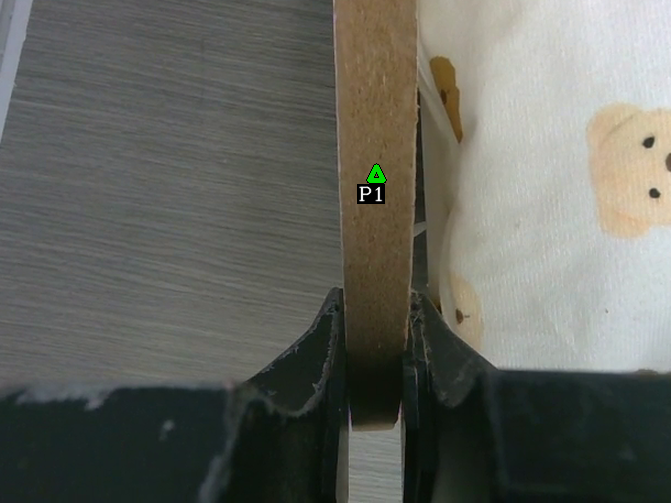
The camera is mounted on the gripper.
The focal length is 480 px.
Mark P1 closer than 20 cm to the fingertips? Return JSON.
{"result": true}
